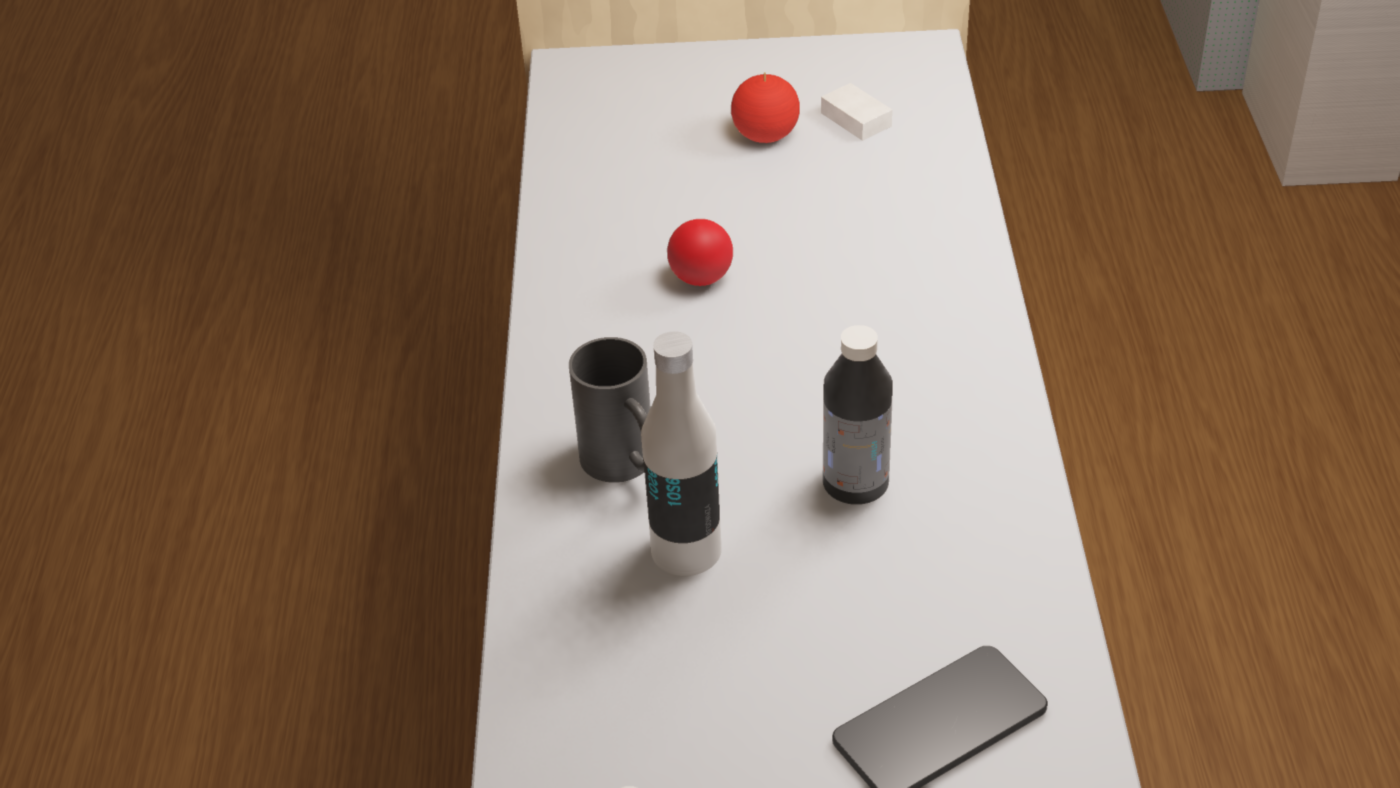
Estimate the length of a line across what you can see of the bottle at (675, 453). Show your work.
True span ≈ 5.8 cm
Endpoints: (643, 456), (716, 450)
Span in pixels = √((716 − 643)² + (456 − 450)²) = 73 px
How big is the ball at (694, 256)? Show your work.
True span ≈ 6.5 cm
Endpoints: (676, 275), (723, 228)
Span in pixels = √((723 − 676)² + (275 − 228)²) = 66 px
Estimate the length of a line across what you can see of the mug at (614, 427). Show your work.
True span ≈ 12.8 cm
Endpoints: (604, 337), (620, 481)
Span in pixels = √((620 − 604)² + (481 − 337)²) = 145 px
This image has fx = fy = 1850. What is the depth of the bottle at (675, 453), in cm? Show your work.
Depth = focal length × true span / span in pixels = 1850 × 5.8 / 73 = 147.0 cm
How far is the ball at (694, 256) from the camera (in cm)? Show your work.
Depth = focal length × true span / span in pixels = 1850 × 6.5 / 66 = 182.2 cm
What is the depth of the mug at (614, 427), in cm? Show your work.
Depth = focal length × true span / span in pixels = 1850 × 12.8 / 145 = 163.3 cm
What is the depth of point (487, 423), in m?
2.783
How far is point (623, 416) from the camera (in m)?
1.581
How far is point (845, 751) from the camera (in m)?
1.399
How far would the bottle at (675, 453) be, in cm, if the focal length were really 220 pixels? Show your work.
Depth = focal length × true span / span in pixels = 220 × 5.8 / 73 = 17.5 cm
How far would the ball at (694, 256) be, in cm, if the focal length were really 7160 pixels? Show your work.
Depth = focal length × true span / span in pixels = 7160 × 6.5 / 66 = 705.2 cm
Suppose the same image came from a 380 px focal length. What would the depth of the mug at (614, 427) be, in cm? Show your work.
Depth = focal length × true span / span in pixels = 380 × 12.8 / 145 = 33.5 cm
